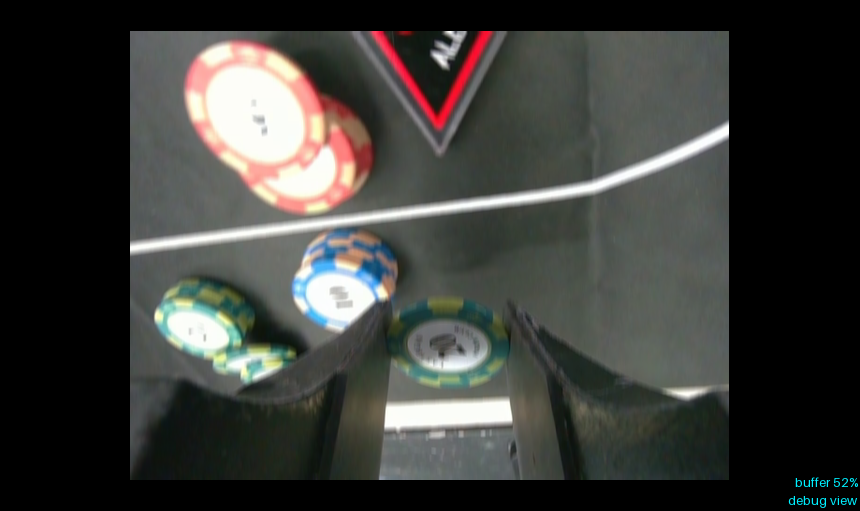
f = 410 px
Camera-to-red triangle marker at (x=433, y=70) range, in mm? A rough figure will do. 123
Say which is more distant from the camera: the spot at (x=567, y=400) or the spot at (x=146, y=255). spot at (x=146, y=255)
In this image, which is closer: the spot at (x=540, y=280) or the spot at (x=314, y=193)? spot at (x=314, y=193)
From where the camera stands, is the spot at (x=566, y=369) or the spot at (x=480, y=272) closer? spot at (x=566, y=369)
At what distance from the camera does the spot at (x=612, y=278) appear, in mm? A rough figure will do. 172
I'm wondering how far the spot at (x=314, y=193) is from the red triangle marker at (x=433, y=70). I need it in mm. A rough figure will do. 55
